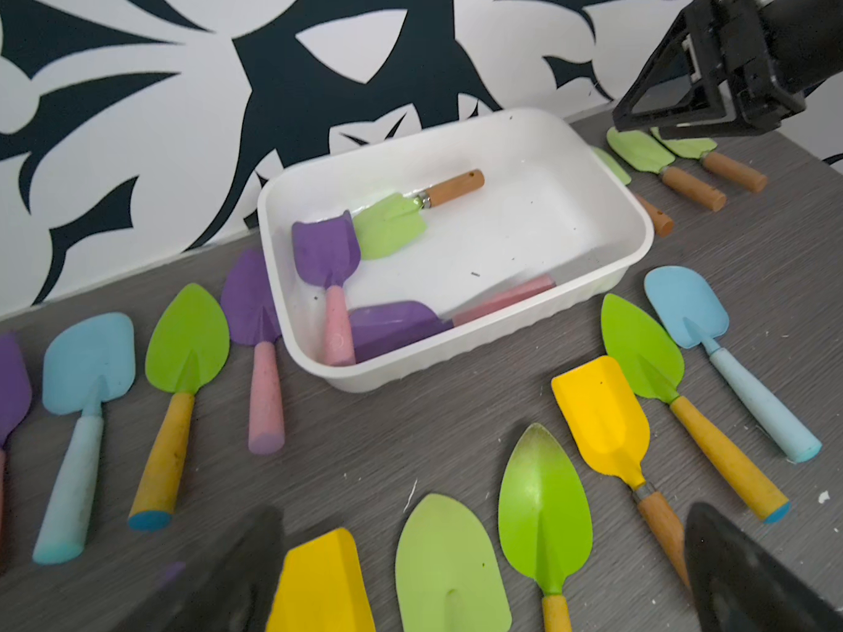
> Would the gripper be described as being to the right of the purple shovel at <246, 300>?
yes
> Which horizontal direction in the frame leads the white plastic storage box at <555, 218> to the purple shovel?
left
